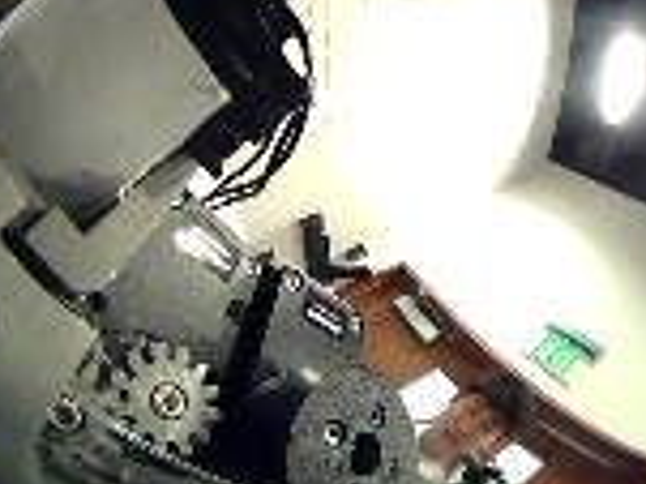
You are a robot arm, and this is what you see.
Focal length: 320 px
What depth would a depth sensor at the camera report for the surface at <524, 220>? 6.1ft
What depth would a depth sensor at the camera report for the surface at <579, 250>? 5.2ft
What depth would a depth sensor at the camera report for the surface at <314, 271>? 5.6ft
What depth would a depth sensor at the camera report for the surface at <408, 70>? 4.0ft
